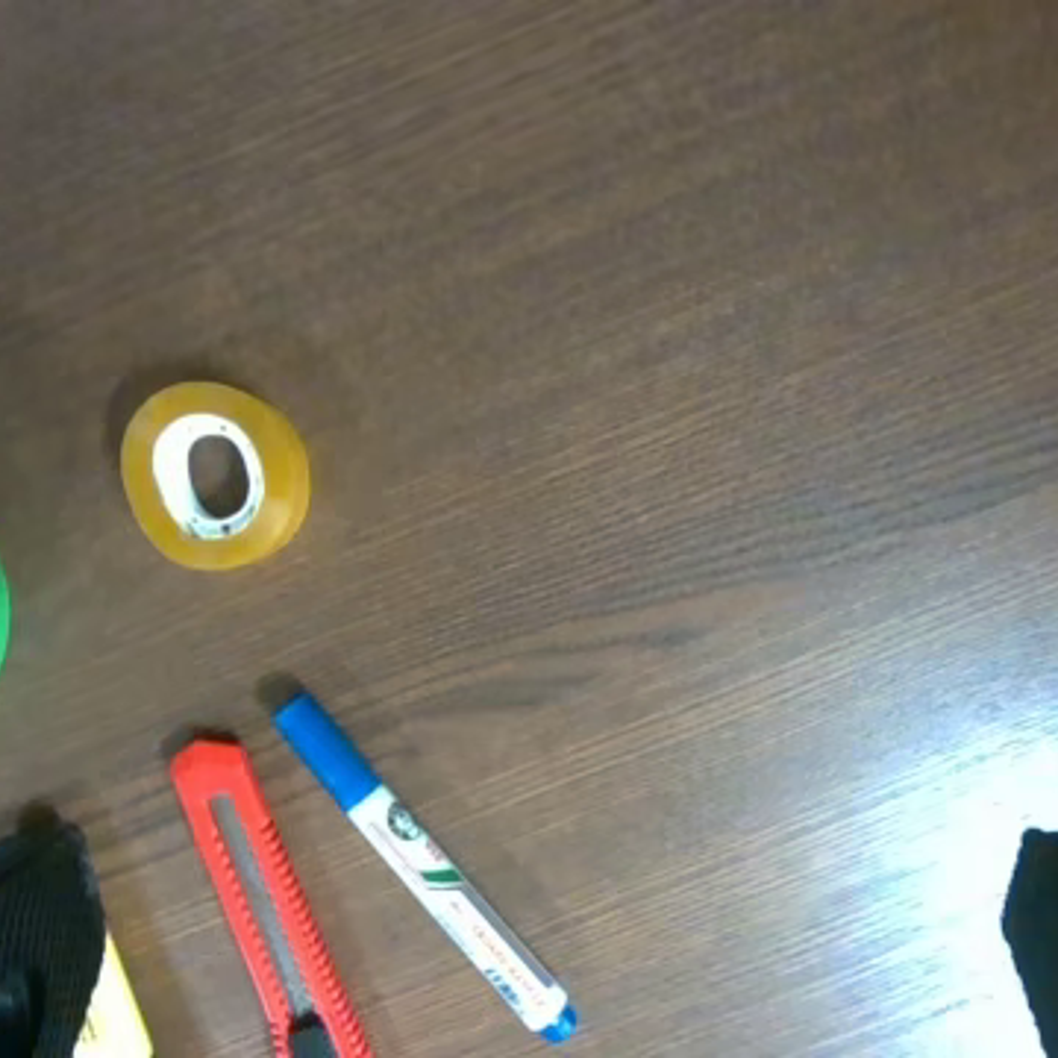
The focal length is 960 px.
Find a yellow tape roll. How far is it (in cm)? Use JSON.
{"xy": [195, 409], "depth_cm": 28.7}
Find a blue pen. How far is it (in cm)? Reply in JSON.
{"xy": [436, 883], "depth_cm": 30.1}
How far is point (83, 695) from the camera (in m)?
0.309
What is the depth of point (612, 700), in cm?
31.1
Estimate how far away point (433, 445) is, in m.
0.307
